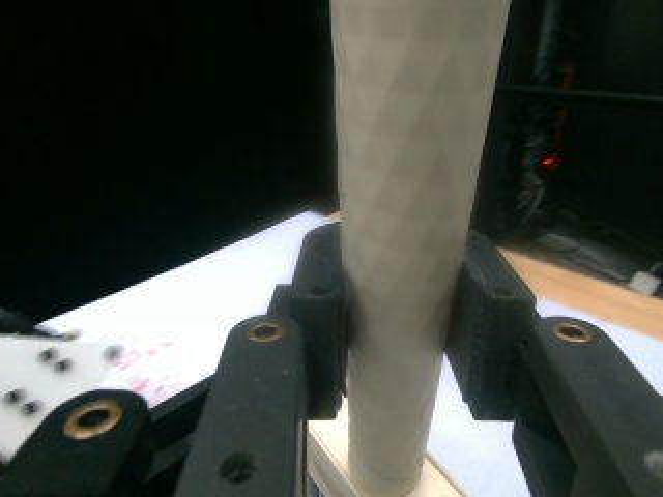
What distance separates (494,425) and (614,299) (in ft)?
0.765

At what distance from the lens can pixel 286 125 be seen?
1.303 metres

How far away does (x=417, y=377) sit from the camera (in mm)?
93

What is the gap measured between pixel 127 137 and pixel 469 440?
0.904 metres

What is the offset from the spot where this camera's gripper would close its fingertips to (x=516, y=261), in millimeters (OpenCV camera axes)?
(203, 9, 405)

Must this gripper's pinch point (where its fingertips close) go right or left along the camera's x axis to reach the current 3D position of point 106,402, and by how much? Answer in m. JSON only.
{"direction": "left", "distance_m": 0.045}

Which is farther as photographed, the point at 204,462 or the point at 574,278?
the point at 574,278

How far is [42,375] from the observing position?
0.590ft

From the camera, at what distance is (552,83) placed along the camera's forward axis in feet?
5.787

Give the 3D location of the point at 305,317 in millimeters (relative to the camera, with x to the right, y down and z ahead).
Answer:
(-4, 12, 77)

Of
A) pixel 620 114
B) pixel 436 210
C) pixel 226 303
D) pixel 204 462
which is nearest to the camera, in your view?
pixel 204 462

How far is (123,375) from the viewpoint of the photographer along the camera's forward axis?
14.69 inches

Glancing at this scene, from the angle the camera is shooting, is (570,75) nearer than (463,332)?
No

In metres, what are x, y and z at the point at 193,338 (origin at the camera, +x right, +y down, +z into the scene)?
(-0.123, 0.081, 0.410)

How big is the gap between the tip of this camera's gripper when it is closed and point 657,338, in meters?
0.391

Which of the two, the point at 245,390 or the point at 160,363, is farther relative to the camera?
the point at 160,363

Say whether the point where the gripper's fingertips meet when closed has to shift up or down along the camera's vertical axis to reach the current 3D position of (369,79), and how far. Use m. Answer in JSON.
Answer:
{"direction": "up", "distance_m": 0.030}

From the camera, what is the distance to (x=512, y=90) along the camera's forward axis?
107.4 centimetres

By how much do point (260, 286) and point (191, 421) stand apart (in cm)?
41.2

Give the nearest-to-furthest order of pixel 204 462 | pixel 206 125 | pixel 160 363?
pixel 204 462 → pixel 160 363 → pixel 206 125

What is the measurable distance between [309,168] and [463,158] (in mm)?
1376

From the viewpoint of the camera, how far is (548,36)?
66.22 inches

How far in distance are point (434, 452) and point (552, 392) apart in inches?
9.88

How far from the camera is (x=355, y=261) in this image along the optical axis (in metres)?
0.082

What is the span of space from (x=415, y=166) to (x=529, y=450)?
49 mm

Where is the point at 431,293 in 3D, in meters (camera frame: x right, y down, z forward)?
(0.018, 0.008, 0.081)

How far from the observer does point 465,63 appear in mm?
59
